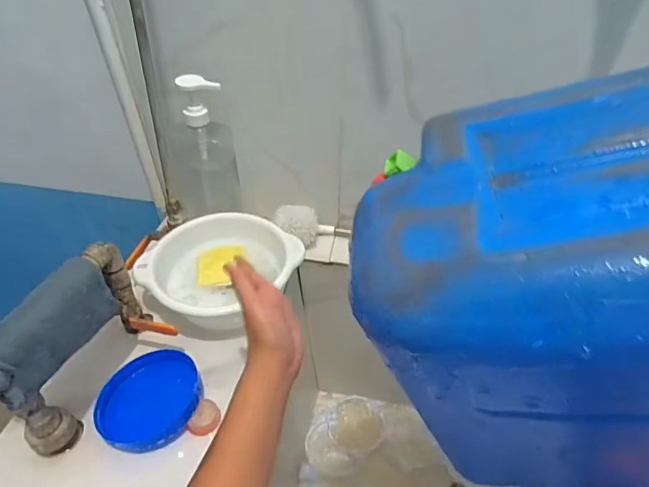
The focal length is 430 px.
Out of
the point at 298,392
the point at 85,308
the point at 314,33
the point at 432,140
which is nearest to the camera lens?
the point at 432,140

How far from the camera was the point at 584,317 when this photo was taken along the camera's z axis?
0.176 metres

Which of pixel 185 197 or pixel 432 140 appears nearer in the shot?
pixel 432 140

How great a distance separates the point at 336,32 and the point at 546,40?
279 millimetres

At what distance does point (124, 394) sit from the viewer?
0.550 meters

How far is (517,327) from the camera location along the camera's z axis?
0.615 feet

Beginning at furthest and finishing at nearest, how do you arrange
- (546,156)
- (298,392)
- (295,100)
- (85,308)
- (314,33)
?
(298,392), (295,100), (314,33), (85,308), (546,156)

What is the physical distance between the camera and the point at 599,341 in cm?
17.6

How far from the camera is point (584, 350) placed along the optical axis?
179 millimetres

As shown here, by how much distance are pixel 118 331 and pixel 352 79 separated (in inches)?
20.47

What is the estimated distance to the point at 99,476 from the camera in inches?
19.26

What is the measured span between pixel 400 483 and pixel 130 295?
0.624m

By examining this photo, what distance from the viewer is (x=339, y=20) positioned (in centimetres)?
58.5

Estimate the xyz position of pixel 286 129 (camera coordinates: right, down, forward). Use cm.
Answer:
(-6.2, -18.5, 70.4)

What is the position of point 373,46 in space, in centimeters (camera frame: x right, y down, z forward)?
(6.7, -27.0, 58.6)

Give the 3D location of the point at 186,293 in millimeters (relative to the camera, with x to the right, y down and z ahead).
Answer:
(-201, 72, 641)

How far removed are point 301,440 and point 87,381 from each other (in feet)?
1.445

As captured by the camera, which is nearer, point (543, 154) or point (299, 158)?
point (543, 154)

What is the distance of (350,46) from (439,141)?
0.407 meters

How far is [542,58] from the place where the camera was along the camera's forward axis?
1.832 ft

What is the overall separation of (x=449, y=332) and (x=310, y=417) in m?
0.814

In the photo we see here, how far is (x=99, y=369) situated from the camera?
65.8 centimetres

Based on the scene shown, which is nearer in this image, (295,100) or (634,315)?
(634,315)
